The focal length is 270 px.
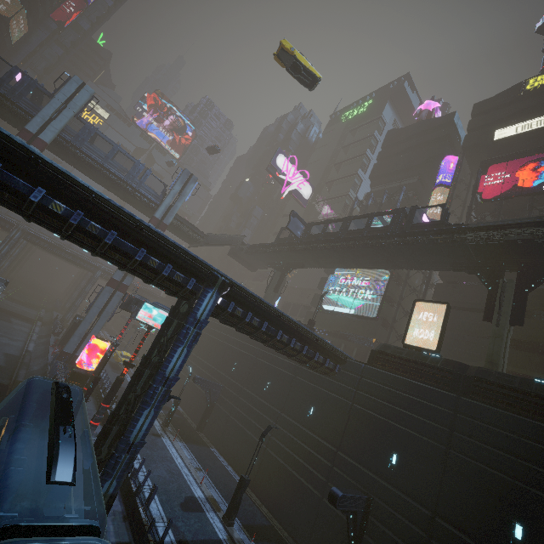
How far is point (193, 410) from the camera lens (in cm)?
3152

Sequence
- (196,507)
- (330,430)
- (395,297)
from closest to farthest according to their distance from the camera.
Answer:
(196,507)
(330,430)
(395,297)

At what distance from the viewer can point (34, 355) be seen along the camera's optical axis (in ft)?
99.6

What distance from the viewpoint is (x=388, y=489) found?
603 inches

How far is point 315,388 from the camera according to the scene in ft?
71.6

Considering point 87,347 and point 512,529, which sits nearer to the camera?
point 512,529

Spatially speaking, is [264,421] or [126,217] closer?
[126,217]

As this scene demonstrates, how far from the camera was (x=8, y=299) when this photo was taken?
173 feet

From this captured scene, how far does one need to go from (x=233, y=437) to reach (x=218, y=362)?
30.4 ft

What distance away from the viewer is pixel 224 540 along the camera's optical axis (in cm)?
1452

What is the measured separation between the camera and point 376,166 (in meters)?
49.0

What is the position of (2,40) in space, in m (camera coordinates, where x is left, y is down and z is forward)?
(63.30, -54.50, 64.00)

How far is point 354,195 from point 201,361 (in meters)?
46.0

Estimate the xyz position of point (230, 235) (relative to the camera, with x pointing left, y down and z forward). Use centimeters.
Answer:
(654, -573, 4316)

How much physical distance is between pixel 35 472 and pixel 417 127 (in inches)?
2329

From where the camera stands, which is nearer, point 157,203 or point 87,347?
point 87,347

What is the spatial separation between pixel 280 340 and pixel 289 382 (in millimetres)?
8345

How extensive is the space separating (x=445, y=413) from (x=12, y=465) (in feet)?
61.5

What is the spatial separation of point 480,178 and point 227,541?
4034 centimetres

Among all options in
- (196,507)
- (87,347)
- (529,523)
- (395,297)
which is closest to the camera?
(529,523)

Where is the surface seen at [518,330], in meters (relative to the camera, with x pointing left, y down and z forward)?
(-21.35, 5.03, 23.52)

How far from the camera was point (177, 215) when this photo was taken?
37438 millimetres

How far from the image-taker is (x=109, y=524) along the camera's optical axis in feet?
39.6
